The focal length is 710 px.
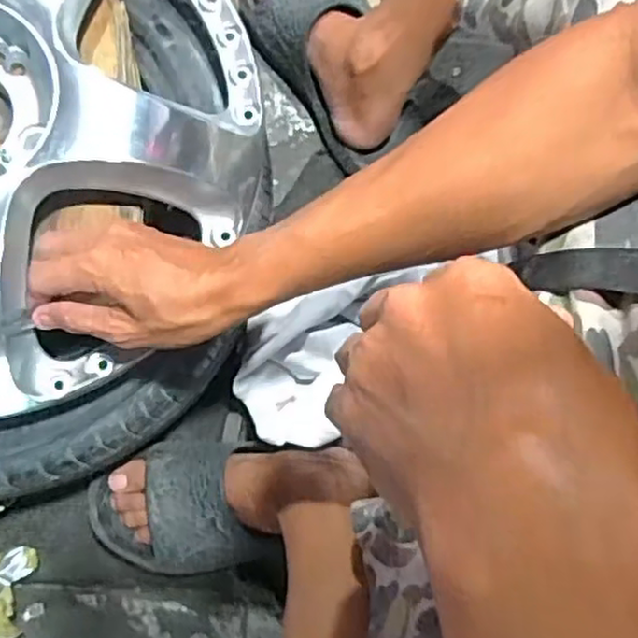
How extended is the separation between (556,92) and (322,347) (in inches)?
12.47

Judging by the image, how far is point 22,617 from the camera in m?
0.610

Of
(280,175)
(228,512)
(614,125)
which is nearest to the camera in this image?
(614,125)

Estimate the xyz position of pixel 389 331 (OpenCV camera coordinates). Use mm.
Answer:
(21, 4, 231)

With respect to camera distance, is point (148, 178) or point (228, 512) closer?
point (148, 178)

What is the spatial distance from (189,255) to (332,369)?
0.674 ft

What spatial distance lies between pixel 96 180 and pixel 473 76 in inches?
19.41

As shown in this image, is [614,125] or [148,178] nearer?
[614,125]

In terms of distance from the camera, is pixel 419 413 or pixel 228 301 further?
pixel 228 301

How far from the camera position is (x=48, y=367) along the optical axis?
1.549 ft

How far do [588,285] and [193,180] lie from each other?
27.1 centimetres

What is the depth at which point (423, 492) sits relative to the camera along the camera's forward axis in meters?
0.183

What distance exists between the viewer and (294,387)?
644mm

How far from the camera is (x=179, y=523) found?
59.7cm

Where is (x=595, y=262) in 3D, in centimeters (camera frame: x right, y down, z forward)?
(13.0, -2.7, 36.0)

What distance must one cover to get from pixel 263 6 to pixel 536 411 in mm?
657

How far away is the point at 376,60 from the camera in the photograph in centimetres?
64.9

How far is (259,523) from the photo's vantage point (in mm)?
581

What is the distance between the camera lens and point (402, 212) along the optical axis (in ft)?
1.248

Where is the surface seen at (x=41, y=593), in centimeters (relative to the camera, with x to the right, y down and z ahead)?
(-25.7, 25.4, 62.0)

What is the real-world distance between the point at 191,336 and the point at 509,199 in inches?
7.81

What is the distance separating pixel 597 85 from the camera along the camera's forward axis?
13.15 inches

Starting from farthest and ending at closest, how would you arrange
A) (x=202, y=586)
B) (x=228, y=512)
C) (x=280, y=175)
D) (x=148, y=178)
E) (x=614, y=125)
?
1. (x=280, y=175)
2. (x=202, y=586)
3. (x=228, y=512)
4. (x=148, y=178)
5. (x=614, y=125)
